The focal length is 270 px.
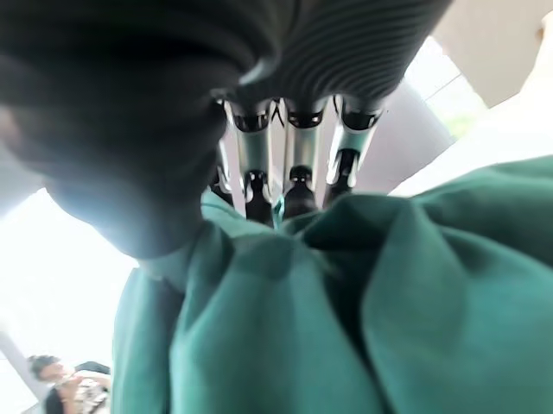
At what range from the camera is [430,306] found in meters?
0.05

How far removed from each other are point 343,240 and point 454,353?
3.1cm

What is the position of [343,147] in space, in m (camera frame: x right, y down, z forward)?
(0.037, -0.034, 0.125)

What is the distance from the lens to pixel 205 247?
7.0cm

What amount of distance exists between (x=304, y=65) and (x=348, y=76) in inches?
0.56

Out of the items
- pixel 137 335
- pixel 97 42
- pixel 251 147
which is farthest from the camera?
pixel 251 147

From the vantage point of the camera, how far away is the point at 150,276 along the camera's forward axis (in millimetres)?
74

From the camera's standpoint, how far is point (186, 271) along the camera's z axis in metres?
0.07

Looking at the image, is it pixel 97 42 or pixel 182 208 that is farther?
pixel 182 208

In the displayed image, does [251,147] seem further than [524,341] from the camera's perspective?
Yes

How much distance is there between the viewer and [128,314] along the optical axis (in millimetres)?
72

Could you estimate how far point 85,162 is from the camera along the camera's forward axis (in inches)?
2.15

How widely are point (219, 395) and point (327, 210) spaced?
48 millimetres

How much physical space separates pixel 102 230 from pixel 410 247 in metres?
0.07

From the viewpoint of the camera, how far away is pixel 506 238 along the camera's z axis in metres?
0.06

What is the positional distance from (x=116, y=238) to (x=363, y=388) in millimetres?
63

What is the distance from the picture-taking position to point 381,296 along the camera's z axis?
0.06 m

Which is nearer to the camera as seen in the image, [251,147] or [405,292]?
[405,292]

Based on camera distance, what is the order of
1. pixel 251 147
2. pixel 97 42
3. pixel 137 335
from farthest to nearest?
pixel 251 147
pixel 137 335
pixel 97 42

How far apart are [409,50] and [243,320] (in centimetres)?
7.9

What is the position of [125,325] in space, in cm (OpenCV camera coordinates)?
(-3.6, 2.7, 7.1)

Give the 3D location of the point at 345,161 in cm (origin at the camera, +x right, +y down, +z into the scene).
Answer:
(3.9, -2.8, 12.9)

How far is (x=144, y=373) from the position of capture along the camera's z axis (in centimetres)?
6.3
